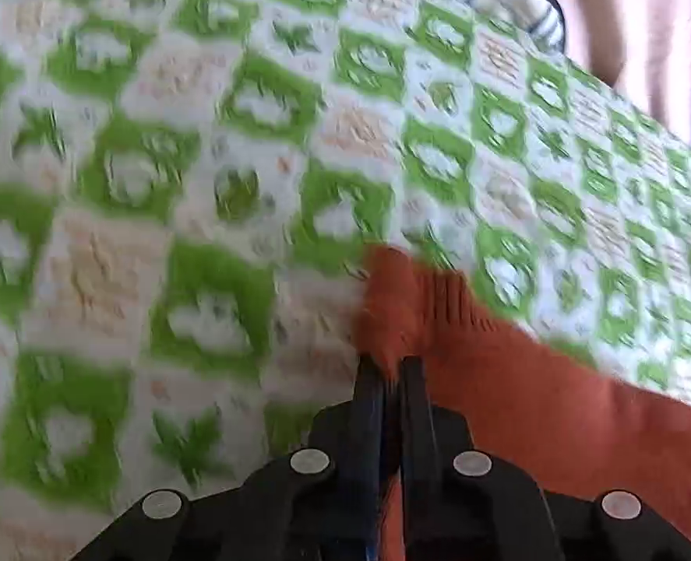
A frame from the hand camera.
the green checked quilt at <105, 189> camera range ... 16 centimeters
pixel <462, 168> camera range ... 23 centimeters
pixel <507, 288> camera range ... 21 centimeters
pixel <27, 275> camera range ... 13 centimeters
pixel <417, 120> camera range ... 23 centimeters
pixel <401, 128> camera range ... 22 centimeters
